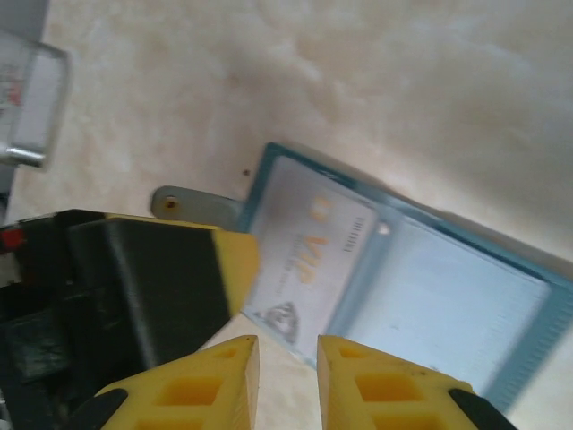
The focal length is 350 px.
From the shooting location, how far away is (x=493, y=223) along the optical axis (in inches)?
5.74

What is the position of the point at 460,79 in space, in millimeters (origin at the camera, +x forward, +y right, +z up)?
(148, 74, 59)

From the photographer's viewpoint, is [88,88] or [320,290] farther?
[88,88]

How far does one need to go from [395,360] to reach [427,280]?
8.8cm

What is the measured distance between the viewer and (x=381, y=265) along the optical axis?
16.4 centimetres

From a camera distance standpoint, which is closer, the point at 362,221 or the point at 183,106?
the point at 362,221

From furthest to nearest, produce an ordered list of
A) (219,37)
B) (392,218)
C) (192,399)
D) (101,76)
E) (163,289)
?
1. (101,76)
2. (219,37)
3. (392,218)
4. (163,289)
5. (192,399)

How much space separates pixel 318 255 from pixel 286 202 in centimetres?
3.8

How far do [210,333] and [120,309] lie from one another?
33 mm

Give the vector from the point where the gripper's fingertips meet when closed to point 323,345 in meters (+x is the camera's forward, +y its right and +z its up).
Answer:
(-0.011, 0.008, 0.006)

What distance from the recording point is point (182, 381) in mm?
71

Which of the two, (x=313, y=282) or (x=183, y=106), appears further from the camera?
(x=183, y=106)

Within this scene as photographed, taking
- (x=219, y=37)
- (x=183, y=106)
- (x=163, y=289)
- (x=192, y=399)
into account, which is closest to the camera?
(x=192, y=399)

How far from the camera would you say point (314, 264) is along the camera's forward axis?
180 millimetres

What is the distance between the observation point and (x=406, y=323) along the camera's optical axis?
159 mm

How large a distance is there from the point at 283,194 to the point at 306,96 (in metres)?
0.055

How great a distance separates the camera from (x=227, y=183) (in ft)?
0.727

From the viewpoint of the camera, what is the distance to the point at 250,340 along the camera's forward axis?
8.4cm

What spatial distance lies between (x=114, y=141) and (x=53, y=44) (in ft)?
0.439

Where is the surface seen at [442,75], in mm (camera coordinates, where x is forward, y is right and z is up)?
(152, 68, 62)

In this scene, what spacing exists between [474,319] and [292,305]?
0.087 meters

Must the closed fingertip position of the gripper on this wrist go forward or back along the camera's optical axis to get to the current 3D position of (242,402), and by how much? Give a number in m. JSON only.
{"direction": "back", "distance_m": 0.023}

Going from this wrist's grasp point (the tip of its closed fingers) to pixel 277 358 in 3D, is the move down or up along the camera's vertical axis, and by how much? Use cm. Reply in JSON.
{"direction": "down", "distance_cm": 4.8}

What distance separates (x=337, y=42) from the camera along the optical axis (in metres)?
0.177

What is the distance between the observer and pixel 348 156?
17.8 centimetres

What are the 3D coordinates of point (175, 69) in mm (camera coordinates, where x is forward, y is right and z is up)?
(240, -77, 103)

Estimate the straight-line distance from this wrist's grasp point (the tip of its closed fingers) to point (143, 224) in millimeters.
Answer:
62
